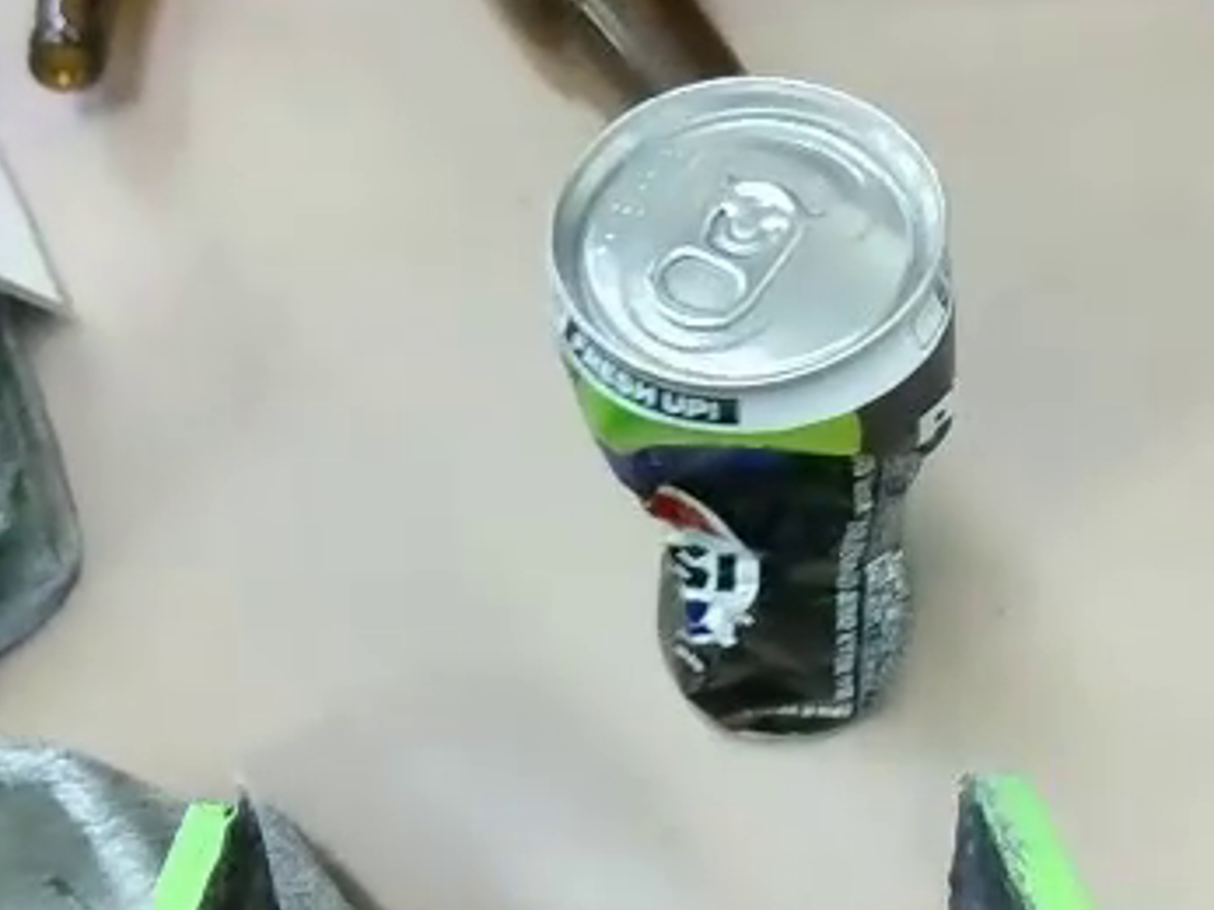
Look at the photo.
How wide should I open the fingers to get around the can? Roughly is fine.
5 cm
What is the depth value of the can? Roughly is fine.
16 cm
